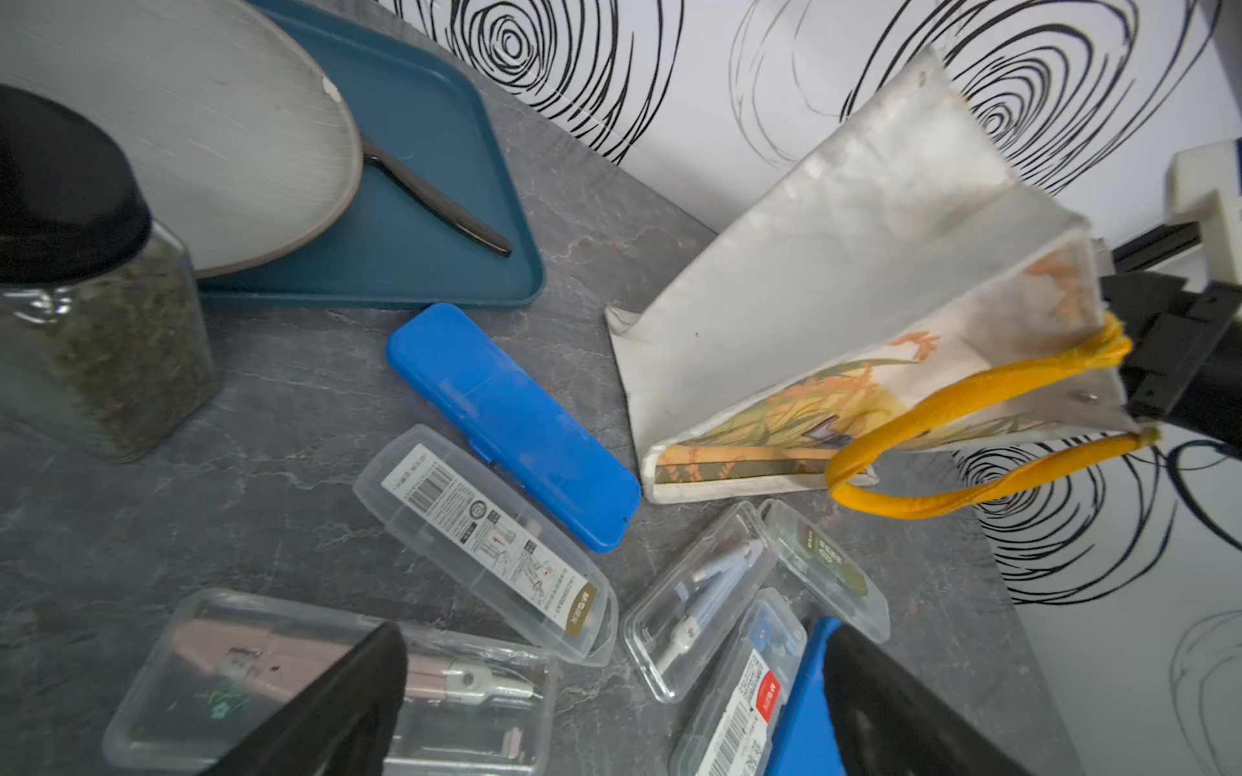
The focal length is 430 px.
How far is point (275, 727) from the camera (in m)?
0.065
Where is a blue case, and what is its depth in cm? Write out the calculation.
Position in the image: (524, 432)
Edge pixels: (407, 323), (625, 531)
Span in pixels = √((625 − 407)² + (531 − 323)²) = 301 px
Real span ≈ 15.9 cm
Distance = focal length × real span / span in pixels = 430 × 15.9 / 301 = 22.7 cm
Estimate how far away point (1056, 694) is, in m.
0.521
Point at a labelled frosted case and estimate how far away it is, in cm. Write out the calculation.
Position in the image: (679, 623)
Edge pixels: (665, 572), (733, 624)
Span in pixels = √((733 − 665)² + (624 − 572)²) = 86 px
Real span ≈ 5.4 cm
Distance = focal length × real span / span in pixels = 430 × 5.4 / 86 = 27.0 cm
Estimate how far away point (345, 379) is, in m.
0.214
